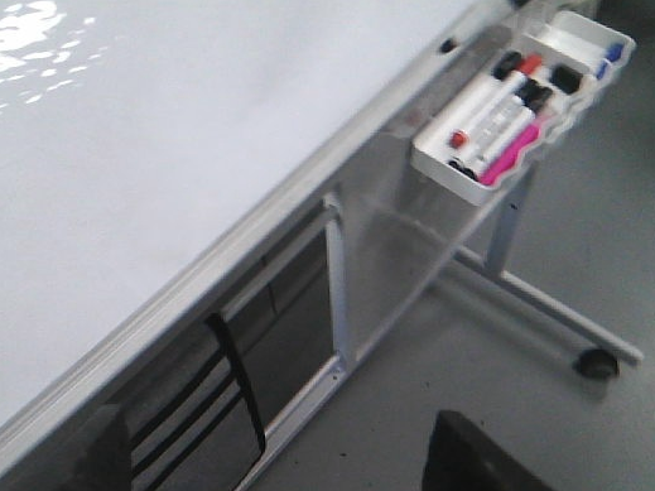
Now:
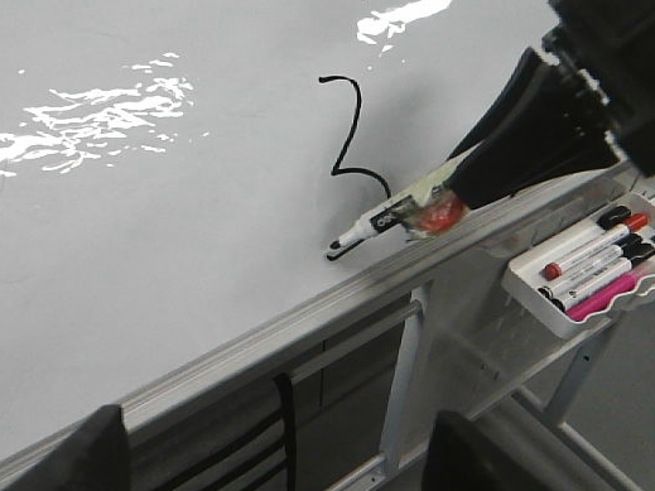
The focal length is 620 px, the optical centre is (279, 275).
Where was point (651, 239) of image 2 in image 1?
[547, 80]
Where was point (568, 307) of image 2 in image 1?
[479, 173]
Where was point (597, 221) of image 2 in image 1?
[491, 73]
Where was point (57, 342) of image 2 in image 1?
out of view
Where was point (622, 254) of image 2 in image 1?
[522, 103]
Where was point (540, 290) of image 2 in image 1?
[450, 163]
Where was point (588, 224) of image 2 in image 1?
[484, 78]
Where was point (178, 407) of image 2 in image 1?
[101, 387]
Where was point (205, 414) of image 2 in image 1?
[142, 376]
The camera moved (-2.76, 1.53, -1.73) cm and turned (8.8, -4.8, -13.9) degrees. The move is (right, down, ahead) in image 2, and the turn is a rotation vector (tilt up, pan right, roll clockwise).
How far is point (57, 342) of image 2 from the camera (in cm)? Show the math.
In image 1: out of view, so can't triangulate
Depth by eye ≈ 30.2 cm
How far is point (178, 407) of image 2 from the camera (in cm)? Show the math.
In image 1: (101, 387)
Lens distortion: small
With the camera's turn undone = (101, 387) rotated by (-8.8, 4.8, 13.9) degrees = (117, 443)
Shift in x = 117 - 178 = -61 px
Pixels from centre = 117 - 279 = -162 px
Depth = (focal length * move right - pixels from centre * move ahead) / shift = (620 * (-2.76) - (-162) * (-1.73)) / (-61) = (-1711.2 - 280.26) / (-61) = -1991.46 / (-61) = 32.6 cm
